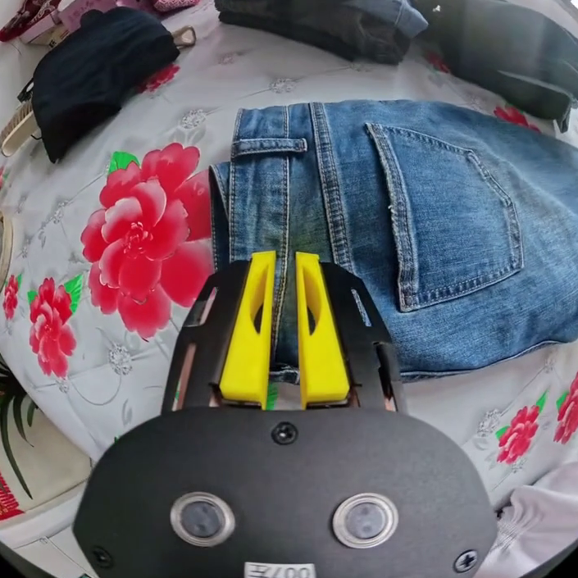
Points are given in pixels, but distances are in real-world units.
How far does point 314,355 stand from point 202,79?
0.34 metres

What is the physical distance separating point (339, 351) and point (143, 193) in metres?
0.24

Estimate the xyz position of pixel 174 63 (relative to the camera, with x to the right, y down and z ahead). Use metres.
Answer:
(-0.183, -0.339, 0.216)

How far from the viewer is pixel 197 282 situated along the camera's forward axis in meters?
0.18

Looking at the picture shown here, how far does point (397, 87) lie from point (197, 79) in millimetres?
262

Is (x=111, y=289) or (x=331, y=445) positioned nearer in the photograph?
(x=331, y=445)

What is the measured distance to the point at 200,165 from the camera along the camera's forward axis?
0.19 m

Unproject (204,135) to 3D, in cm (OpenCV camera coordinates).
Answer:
(-9.0, -15.7, 19.7)

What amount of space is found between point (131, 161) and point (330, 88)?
0.25m

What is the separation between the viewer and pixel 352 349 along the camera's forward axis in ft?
0.25

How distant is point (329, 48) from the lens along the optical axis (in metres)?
0.19

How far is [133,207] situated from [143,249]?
51 mm

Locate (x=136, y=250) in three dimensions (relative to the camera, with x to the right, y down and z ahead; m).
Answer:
(-0.147, -0.033, 0.192)

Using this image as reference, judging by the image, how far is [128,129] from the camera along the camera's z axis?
20.7cm

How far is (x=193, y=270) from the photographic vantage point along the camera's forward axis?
0.19 meters

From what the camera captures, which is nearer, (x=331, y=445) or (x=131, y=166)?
(x=331, y=445)

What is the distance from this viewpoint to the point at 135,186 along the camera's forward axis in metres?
0.20

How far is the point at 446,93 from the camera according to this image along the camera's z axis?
0.19 meters

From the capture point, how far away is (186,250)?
188 millimetres
